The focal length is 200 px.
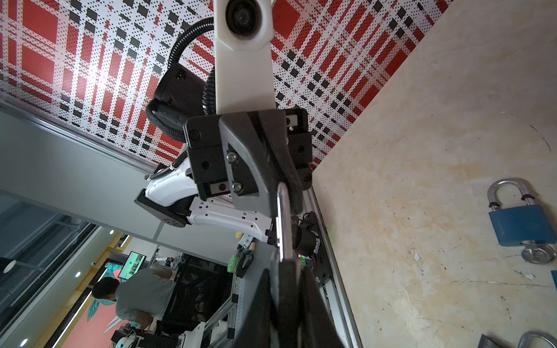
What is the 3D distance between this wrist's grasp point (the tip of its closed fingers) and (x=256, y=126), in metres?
0.09

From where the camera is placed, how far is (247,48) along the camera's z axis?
0.405 ft

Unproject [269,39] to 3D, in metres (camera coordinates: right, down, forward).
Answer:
(-0.008, -0.077, 0.123)

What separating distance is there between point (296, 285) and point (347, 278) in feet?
1.31

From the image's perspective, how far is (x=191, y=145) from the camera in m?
0.14

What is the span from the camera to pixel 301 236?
481 millimetres

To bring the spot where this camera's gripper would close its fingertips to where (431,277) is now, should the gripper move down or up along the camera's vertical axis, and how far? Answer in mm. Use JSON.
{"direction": "down", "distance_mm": 100}

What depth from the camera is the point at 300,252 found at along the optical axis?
49.7 cm

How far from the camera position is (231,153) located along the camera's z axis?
13.4 centimetres

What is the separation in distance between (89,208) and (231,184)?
1011 millimetres

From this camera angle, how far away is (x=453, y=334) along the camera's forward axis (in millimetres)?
245

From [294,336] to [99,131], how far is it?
0.86m

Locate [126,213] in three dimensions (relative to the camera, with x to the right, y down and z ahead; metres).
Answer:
(-0.662, 0.171, 0.829)

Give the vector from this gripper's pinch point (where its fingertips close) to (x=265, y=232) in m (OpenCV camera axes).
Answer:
(-0.036, 0.084, 0.357)

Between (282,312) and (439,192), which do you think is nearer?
(282,312)

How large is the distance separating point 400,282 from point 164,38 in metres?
0.76

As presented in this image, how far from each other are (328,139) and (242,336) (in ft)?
2.33

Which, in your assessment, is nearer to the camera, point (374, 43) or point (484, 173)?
point (484, 173)

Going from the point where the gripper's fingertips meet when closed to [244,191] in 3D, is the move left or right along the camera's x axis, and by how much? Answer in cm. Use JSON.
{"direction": "left", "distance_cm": 2.6}

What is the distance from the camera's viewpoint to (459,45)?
418mm

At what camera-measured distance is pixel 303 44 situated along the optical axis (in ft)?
1.88

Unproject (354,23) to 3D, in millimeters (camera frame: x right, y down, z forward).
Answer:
(205, -391, 554)

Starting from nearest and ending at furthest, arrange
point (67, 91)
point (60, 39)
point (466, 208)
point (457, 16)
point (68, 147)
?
point (466, 208), point (457, 16), point (60, 39), point (67, 91), point (68, 147)

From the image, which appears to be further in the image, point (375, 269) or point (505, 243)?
point (375, 269)

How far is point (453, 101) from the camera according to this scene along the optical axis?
0.38 meters

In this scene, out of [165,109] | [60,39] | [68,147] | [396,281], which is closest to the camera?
[165,109]

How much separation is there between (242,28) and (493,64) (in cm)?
46.5
